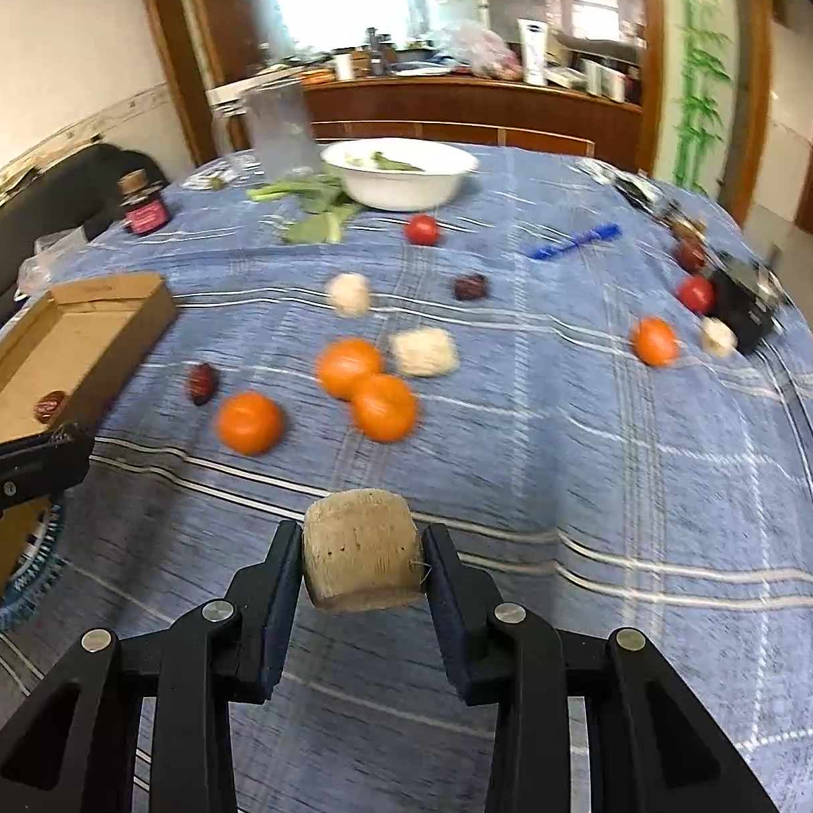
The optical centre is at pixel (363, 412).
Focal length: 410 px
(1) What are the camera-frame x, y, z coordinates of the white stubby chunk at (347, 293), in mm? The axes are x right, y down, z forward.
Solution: (-7, -87, 265)
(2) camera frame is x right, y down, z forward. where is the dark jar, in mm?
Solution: (-279, -281, 440)
